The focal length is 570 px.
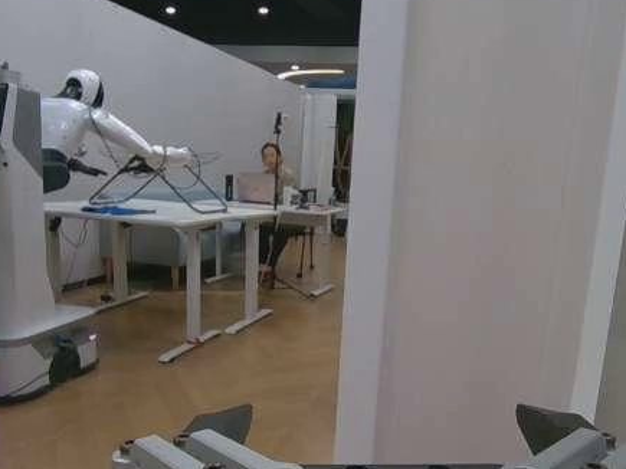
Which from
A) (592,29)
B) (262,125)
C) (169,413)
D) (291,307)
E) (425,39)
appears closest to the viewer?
(592,29)

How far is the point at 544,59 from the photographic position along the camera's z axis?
610mm

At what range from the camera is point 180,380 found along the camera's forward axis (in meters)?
2.693

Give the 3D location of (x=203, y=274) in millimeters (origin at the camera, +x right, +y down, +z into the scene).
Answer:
(-916, 342, 4844)

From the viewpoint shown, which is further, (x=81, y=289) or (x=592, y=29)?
(x=81, y=289)

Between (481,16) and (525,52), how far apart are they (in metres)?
0.063

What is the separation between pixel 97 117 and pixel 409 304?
8.002ft

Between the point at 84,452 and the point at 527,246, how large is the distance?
6.201 ft

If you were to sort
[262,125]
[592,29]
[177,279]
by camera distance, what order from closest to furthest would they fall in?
1. [592,29]
2. [177,279]
3. [262,125]

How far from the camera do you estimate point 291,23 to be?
6.154 m

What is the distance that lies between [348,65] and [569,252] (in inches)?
219.26

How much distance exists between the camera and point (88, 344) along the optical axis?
2.720 meters

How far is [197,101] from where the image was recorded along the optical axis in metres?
5.676

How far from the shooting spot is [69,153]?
2.695 m

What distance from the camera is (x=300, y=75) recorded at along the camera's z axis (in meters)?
6.223

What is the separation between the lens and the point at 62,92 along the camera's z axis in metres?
2.838

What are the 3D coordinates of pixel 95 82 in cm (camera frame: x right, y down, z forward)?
(-103.8, -72.2, 286.6)

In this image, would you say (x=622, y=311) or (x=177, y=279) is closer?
(x=622, y=311)

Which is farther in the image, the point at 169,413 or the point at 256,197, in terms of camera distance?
the point at 256,197

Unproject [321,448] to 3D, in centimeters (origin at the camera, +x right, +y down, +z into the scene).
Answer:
(3.2, 82.1, 210.9)

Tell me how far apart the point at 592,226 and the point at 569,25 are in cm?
21.5

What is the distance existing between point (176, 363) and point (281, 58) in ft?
13.438

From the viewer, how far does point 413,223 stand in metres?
0.675
